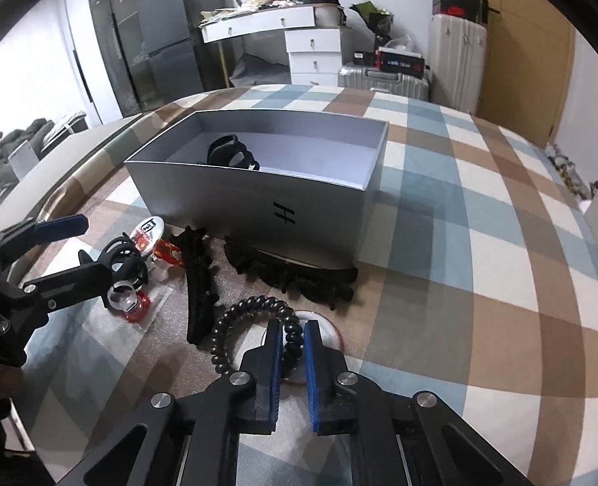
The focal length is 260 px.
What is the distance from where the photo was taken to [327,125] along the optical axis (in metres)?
0.188

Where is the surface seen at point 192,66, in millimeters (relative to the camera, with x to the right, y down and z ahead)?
(-785, -1346, 1481)

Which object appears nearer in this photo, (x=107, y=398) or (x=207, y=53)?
(x=107, y=398)

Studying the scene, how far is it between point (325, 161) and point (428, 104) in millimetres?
354

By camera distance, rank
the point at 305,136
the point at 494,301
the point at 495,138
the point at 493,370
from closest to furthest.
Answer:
the point at 493,370
the point at 494,301
the point at 305,136
the point at 495,138

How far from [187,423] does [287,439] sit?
6.2cm

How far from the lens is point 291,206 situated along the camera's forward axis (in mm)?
133

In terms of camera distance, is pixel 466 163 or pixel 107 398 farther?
pixel 466 163

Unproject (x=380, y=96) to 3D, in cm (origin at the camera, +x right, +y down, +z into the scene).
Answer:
(15.4, -28.2, 41.7)

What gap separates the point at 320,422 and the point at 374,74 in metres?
1.393

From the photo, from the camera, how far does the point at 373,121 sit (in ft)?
0.560

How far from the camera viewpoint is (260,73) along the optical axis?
163.8cm

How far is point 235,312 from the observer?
0.456 feet

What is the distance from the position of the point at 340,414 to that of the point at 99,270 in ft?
0.418

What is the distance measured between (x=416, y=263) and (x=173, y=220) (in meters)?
0.189

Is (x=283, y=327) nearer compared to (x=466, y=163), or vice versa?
(x=283, y=327)

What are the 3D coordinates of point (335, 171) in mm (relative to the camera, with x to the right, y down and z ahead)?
(31, -62, 215)

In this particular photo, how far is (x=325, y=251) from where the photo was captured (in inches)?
5.83

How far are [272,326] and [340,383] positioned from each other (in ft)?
0.153

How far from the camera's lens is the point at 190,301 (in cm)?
14.0

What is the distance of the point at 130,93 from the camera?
188.0 cm

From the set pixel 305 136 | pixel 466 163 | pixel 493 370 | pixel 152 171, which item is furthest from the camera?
pixel 466 163

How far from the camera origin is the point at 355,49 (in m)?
1.443
